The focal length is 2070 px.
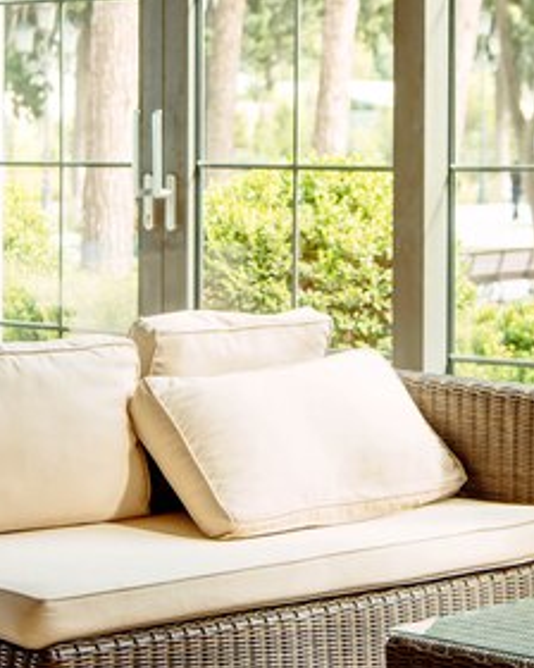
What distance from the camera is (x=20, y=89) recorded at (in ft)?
20.5

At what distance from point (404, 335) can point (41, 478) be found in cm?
132

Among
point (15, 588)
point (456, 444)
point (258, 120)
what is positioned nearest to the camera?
point (15, 588)

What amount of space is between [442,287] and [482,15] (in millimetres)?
708

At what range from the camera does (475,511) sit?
4.47 m

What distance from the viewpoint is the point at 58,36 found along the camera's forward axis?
6120 millimetres

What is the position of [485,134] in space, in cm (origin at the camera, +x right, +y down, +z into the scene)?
(56, -51, 524)

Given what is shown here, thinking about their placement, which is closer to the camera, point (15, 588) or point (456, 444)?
point (15, 588)

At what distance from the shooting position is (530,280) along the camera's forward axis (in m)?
5.19

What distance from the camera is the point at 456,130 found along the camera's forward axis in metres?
5.24

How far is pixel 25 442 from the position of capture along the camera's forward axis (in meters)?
4.19

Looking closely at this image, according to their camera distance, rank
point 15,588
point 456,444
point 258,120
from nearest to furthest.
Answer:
point 15,588 → point 456,444 → point 258,120

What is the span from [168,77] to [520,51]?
106cm

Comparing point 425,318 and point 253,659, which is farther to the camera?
point 425,318

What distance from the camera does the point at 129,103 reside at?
594 centimetres

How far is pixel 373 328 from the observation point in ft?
17.8

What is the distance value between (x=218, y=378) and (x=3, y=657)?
0.93 meters

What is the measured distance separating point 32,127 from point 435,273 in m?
1.60

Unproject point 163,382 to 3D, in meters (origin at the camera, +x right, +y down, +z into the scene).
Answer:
(-0.22, 0.10, 4.38)

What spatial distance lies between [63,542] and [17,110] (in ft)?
8.07

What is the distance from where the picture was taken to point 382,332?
213 inches

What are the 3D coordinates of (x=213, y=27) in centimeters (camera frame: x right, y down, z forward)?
(-15, -85, 570)

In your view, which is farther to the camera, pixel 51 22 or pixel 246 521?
pixel 51 22
